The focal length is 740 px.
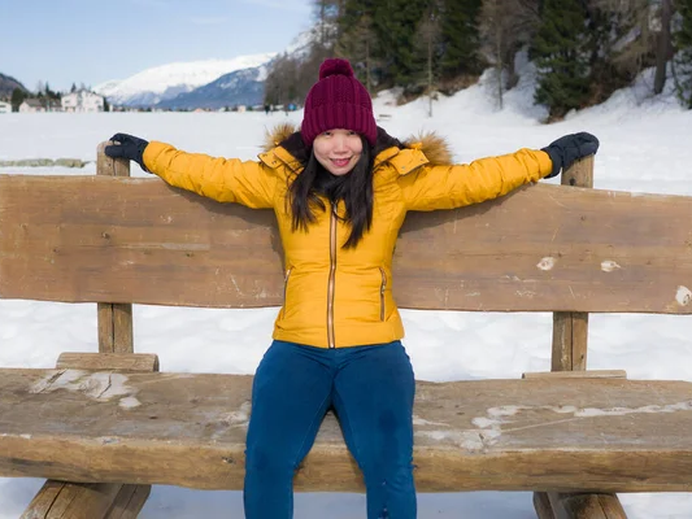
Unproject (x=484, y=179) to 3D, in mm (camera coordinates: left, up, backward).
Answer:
(-515, 296, -2731)

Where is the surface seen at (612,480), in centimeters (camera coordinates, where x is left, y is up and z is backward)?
(-80, -67, -222)

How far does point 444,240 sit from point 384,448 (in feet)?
3.52

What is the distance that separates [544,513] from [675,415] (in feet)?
2.46

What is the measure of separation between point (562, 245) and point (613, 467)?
101 centimetres

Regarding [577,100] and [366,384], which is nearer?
[366,384]

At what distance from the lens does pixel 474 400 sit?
2523 millimetres

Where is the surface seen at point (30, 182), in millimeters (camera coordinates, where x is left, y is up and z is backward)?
(1294, 317, -3005)

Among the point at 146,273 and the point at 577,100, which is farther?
the point at 577,100

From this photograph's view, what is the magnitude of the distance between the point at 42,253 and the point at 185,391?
97 centimetres

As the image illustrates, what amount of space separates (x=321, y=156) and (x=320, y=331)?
66 cm

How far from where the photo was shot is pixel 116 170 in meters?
3.03

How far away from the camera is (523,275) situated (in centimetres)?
298

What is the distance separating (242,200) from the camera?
282 centimetres

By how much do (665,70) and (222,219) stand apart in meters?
26.0

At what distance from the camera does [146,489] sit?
10.0 feet

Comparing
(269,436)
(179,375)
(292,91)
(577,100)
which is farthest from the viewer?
(292,91)

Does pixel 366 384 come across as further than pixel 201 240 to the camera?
No

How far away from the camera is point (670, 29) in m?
26.4

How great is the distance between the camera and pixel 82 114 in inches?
1596

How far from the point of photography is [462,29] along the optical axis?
41429 millimetres

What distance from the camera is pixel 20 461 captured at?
7.43 ft

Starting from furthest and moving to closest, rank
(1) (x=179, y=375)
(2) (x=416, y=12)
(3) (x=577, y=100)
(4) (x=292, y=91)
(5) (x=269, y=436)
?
(4) (x=292, y=91), (2) (x=416, y=12), (3) (x=577, y=100), (1) (x=179, y=375), (5) (x=269, y=436)
